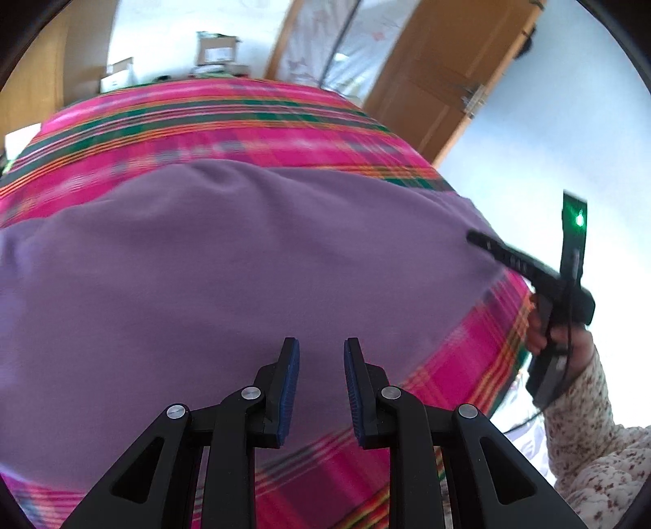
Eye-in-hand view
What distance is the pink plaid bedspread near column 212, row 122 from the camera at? That's 10.6 in.
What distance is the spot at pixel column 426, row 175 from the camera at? That's 15.7 in.
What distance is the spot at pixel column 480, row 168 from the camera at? That's 42.6 in.
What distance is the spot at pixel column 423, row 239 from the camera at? That's 9.5 in.
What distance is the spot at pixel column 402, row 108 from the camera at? That's 48.0 in.
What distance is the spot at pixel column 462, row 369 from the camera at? That's 7.4 in.
